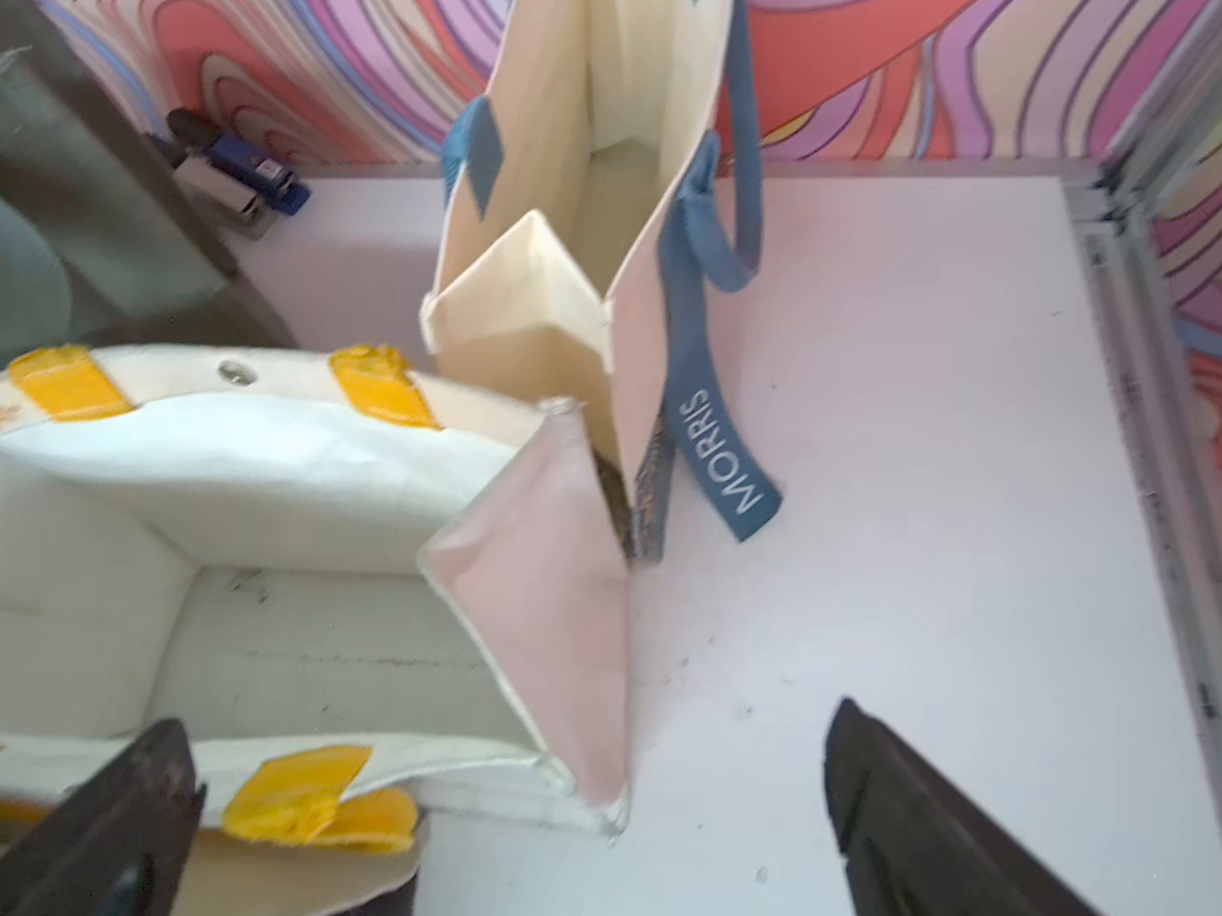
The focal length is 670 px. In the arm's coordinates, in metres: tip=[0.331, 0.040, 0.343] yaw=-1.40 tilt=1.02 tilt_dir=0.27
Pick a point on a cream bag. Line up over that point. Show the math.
Cream bag: at (277, 567)
Spot straight below the gripper: (617, 801)
Gap right in the image ≈ -0.230 m
Gap up in the image ≈ 0.131 m
Image right, in the arm's axes = (cos(yaw), sin(yaw)) = (cos(-1.40), sin(-1.40)) = (0.170, -0.985)
Image up, in the arm's axes = (-sin(yaw), cos(yaw)) = (0.985, 0.170)
Move = gap right · image right + gap up · image up = -0.230 · (0.170, -0.985) + 0.131 · (0.985, 0.170) = (0.090, 0.249) m
Target = tip + move = (0.331, 0.040) + (0.090, 0.249) = (0.421, 0.289) m
Length of the move = √(0.090² + 0.249²) = 0.265 m
Lined up to begin with (within 0.02 m)? 0.265 ≥ 0.02, so no
